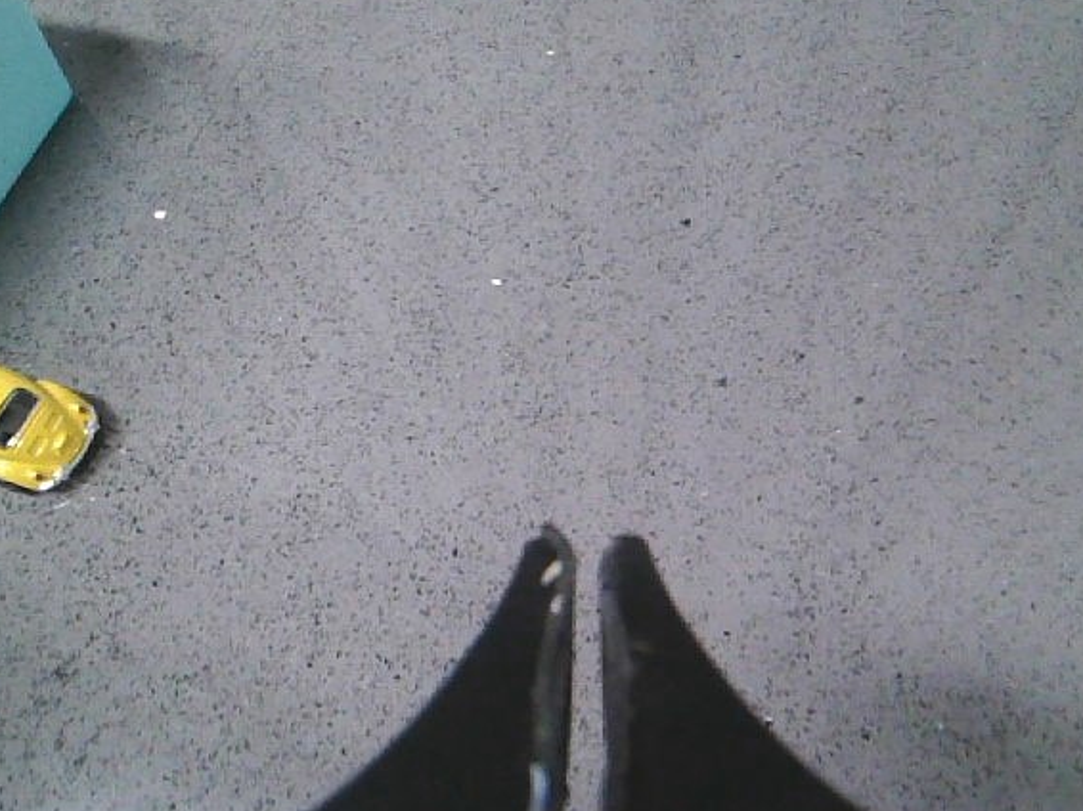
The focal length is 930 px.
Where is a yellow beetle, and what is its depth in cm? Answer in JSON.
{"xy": [25, 429], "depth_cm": 38.1}
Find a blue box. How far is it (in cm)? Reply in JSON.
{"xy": [12, 83], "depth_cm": 46.8}
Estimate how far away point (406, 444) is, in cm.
41.1
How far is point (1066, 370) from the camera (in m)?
0.42
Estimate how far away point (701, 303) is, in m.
0.44
